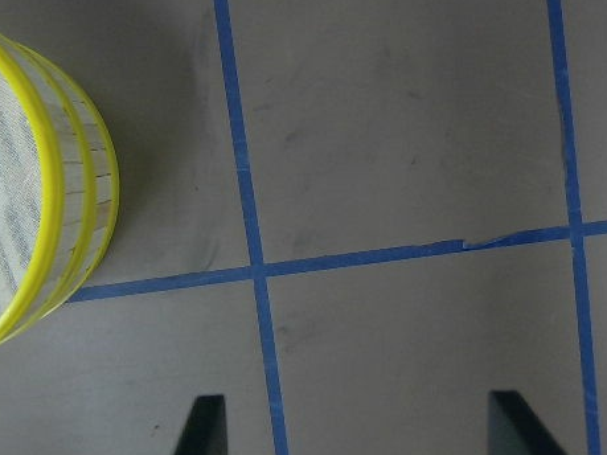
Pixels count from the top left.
range to the spot at pixel 390,68	17.1 in
real distance the spot at pixel 390,68 to the spot at pixel 538,213	6.0 in
the spot at pixel 5,257 distance from lens	14.4 in
